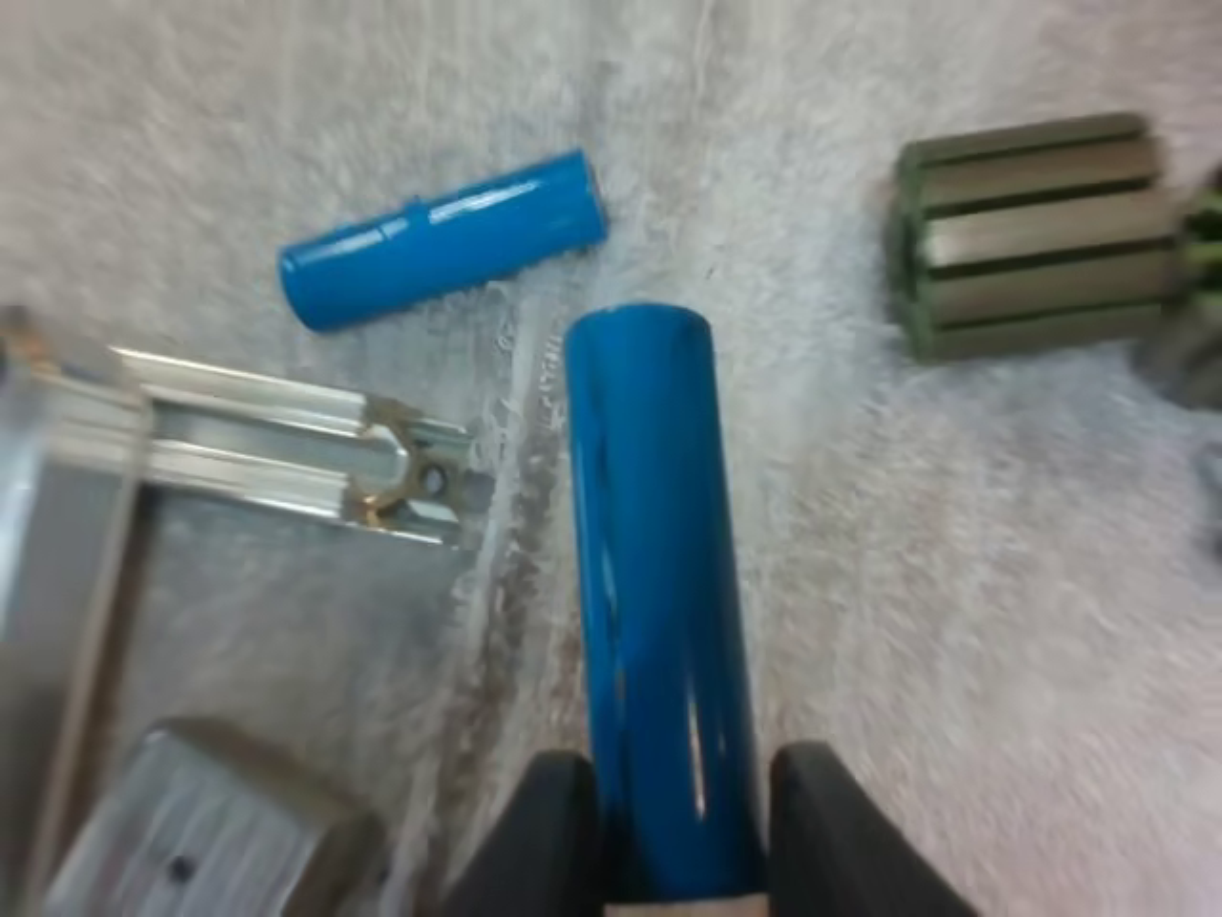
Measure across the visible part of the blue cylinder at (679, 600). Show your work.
Real size ≈ 1.4 cm
Edges: (582, 609), (738, 596)
Apparent size = √((738 − 582)² + (609 − 596)²) = 157 px
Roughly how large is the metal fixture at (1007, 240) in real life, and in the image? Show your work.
Real size ≈ 5.2 cm
Edges: (888, 257), (1177, 218)
Apparent size = √((1177 − 888)² + (257 − 218)²) = 292 px
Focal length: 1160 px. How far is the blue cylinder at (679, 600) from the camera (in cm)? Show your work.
Distance from the camera = focal length × real size / apparent size = 1160 × 1.4 / 157 = 10.3 cm
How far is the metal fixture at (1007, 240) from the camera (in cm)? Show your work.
Distance from the camera = focal length × real size / apparent size = 1160 × 5.2 / 292 = 20.7 cm
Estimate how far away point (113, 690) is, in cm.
23.9
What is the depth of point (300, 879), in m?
0.20
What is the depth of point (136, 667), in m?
0.24
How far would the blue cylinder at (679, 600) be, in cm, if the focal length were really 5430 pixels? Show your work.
Distance from the camera = focal length × real size / apparent size = 5430 × 1.4 / 157 = 48.4 cm
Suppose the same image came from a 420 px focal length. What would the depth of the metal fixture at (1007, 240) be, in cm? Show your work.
Distance from the camera = focal length × real size / apparent size = 420 × 5.2 / 292 = 7.5 cm
